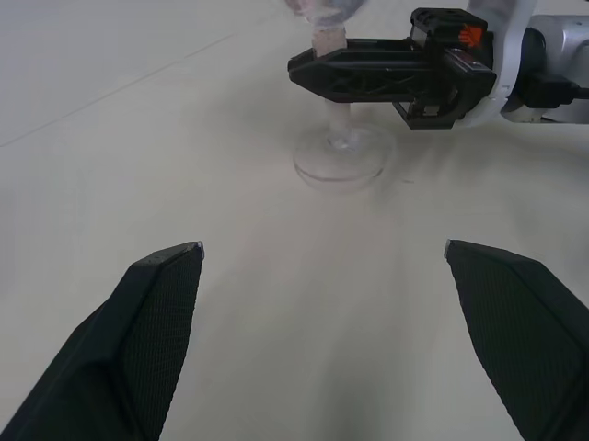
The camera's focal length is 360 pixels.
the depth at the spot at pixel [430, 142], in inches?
11
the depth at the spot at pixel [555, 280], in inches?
3
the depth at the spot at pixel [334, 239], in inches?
8
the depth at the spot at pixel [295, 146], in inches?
10
